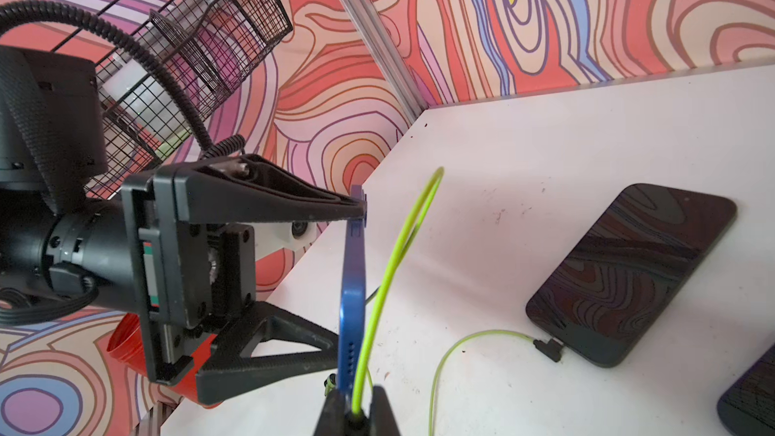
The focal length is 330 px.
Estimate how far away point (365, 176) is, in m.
0.71
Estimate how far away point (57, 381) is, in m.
0.49
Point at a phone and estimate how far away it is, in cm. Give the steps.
Location: (632, 276)
Edges: (564, 344), (689, 191)
Apparent size = √((689 − 564)² + (344 − 191)²) = 198 px
Physical size ≈ 15.3 cm
Distance = focal length × physical size / apparent size = 330 × 15.3 / 198 = 25.5 cm
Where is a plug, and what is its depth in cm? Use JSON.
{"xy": [549, 350], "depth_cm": 24.9}
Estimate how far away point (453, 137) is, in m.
0.55
